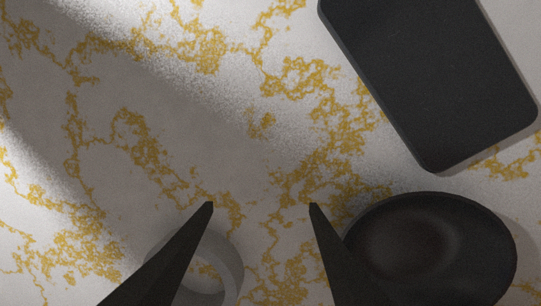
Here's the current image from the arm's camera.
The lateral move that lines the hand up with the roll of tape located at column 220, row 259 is 3.8cm to the left.
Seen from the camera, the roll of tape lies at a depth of 17.9cm.
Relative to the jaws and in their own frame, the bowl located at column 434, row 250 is 14.3cm to the right, 3.9cm down and 0.2cm back.
